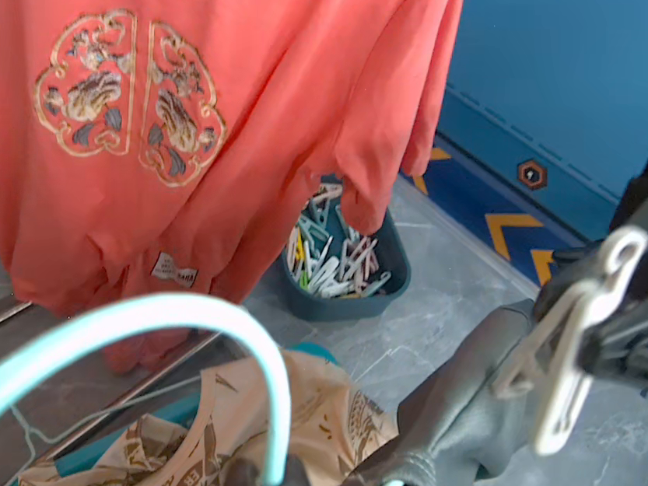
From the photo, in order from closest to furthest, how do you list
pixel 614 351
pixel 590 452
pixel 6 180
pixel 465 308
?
pixel 614 351
pixel 6 180
pixel 590 452
pixel 465 308

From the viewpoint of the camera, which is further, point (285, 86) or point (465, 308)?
point (465, 308)

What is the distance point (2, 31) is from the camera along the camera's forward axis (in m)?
0.336

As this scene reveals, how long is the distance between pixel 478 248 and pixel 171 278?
51.2 centimetres

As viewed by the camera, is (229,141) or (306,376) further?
(306,376)

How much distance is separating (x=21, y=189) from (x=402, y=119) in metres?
0.334

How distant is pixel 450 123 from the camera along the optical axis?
84.4 centimetres

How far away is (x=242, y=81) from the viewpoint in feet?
1.164

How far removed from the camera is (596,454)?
674mm

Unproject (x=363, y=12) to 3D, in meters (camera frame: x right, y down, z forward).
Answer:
(0.024, -0.137, 0.321)

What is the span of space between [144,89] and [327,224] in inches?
16.63

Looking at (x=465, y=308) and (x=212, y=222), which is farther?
(x=465, y=308)

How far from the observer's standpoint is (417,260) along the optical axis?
0.781m

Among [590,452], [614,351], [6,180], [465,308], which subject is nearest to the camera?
[614,351]

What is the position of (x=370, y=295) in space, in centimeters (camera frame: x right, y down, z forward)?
(5.6, 6.1, 70.1)

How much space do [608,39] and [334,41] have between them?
46.3cm

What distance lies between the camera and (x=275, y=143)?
15.62 inches

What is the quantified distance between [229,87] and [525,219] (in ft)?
1.984

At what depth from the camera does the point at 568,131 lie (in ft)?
2.386

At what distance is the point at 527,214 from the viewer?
2.710 feet

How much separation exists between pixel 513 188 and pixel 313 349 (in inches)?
17.32

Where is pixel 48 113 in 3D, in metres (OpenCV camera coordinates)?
(-0.209, -0.092, 0.368)

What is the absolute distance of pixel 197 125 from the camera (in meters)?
0.380
